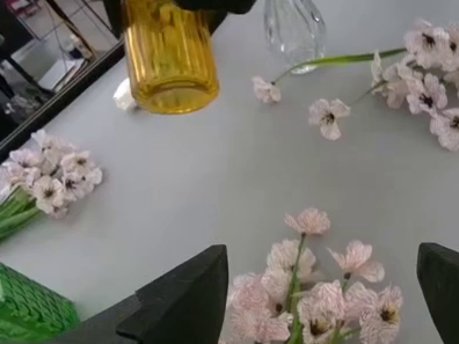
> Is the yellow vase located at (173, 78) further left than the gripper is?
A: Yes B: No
A
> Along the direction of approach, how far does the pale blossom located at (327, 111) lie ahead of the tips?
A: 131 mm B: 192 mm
B
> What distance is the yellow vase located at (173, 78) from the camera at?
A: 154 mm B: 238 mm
B
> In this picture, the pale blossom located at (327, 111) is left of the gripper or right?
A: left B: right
B
